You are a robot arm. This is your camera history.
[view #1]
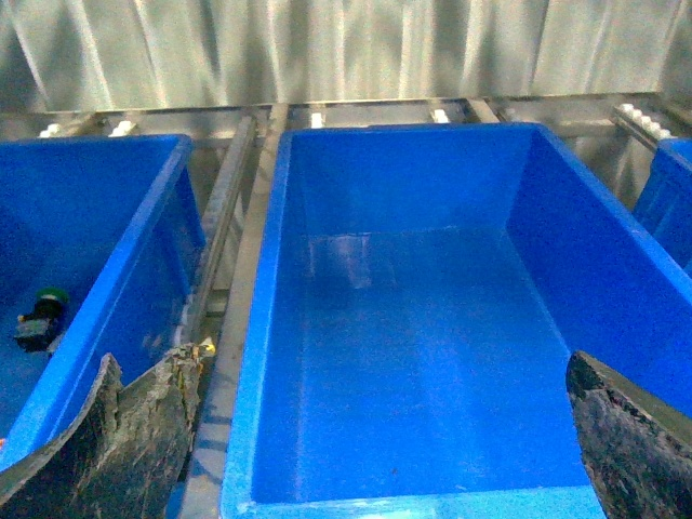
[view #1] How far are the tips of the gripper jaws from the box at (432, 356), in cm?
43.2 centimeters
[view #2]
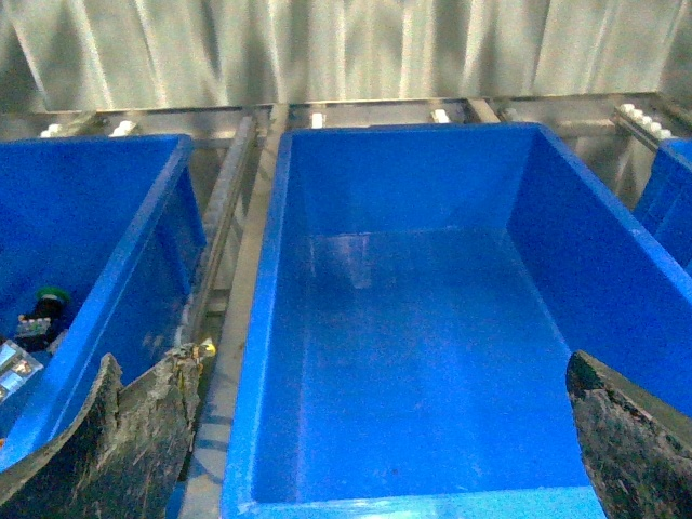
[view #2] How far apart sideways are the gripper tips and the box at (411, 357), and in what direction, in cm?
right by 6.9 centimeters
